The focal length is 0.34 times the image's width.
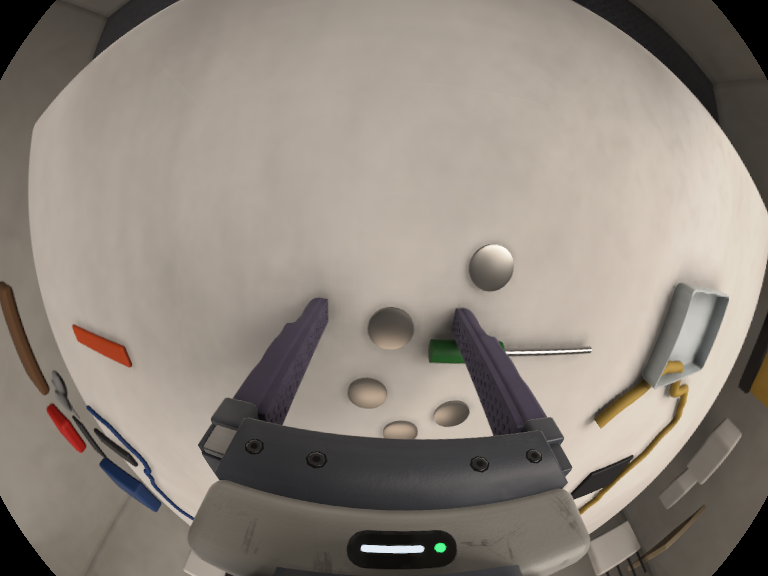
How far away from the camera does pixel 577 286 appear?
158mm

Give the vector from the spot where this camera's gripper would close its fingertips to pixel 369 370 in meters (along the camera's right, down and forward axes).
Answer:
(-0.015, 0.042, 0.015)

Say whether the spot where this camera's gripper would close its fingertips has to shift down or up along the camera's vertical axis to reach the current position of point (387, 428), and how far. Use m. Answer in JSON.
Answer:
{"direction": "down", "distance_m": 0.100}

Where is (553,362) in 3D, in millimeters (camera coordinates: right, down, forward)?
(140, 61, 180)

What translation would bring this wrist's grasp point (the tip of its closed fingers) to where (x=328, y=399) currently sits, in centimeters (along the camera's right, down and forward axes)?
(-4.9, 7.1, 2.6)

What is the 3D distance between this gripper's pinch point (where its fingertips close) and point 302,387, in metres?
0.10

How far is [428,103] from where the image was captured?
0.405 feet

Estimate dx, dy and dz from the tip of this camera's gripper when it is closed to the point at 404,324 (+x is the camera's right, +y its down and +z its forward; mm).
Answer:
(8, 6, -2)

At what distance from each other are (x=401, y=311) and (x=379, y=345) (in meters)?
0.03

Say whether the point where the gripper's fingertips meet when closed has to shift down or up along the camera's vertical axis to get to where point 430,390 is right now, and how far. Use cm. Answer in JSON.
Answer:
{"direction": "down", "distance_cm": 6.1}

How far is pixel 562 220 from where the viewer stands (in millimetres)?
143

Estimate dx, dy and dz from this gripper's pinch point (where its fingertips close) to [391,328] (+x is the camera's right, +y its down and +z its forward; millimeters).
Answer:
(0, 8, -1)

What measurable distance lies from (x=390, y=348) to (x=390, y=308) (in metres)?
0.03

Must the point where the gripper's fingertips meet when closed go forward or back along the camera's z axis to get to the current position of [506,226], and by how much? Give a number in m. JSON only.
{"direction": "back", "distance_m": 0.021}

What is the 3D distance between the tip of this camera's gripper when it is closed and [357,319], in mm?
22

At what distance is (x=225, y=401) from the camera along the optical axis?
0.07 metres

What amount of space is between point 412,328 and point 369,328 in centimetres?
2.8

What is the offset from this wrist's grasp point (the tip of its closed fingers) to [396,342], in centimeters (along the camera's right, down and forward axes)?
(0.4, 1.8, 0.3)

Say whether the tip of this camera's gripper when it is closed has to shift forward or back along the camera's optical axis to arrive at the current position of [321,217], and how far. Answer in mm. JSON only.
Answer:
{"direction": "back", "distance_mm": 20}

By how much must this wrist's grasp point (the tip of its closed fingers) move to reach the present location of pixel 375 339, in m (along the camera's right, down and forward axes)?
(-0.010, 0.016, 0.002)
